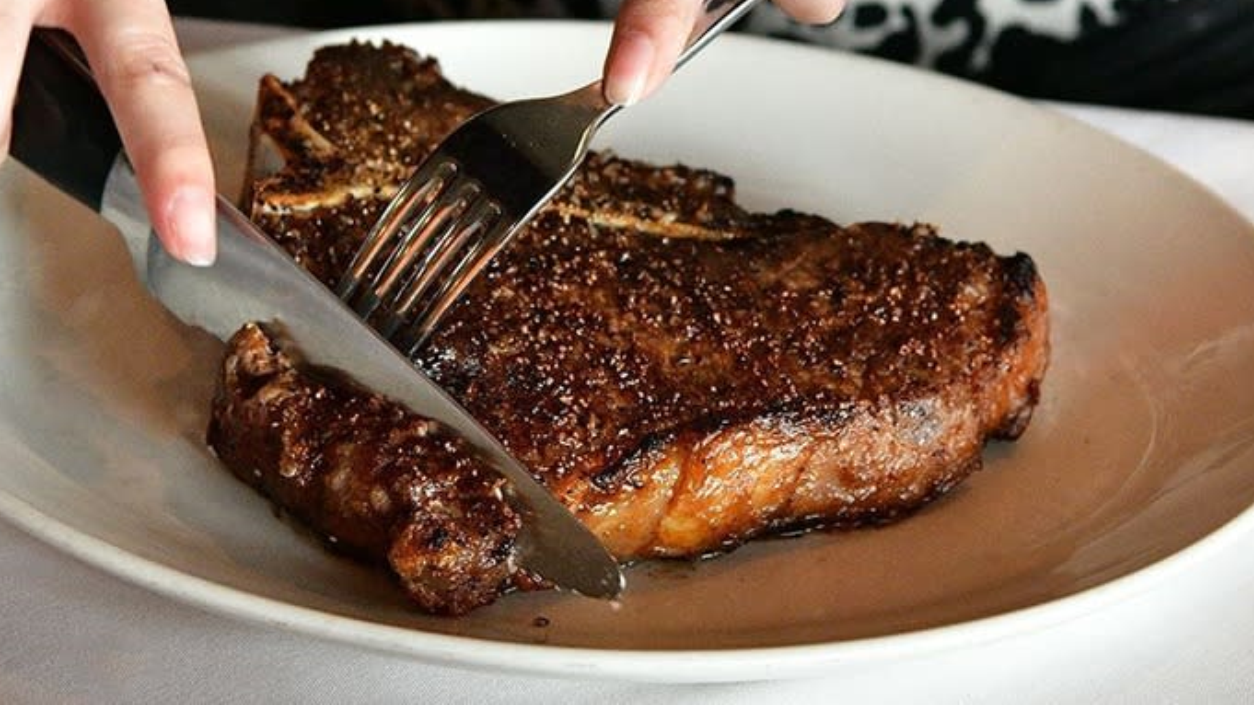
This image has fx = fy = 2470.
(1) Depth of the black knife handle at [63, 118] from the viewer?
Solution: Approximately 541 mm
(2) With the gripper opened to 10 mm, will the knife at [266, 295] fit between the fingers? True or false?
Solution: False
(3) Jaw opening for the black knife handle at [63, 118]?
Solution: Approximately 22 mm
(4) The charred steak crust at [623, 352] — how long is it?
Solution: Approximately 186 mm
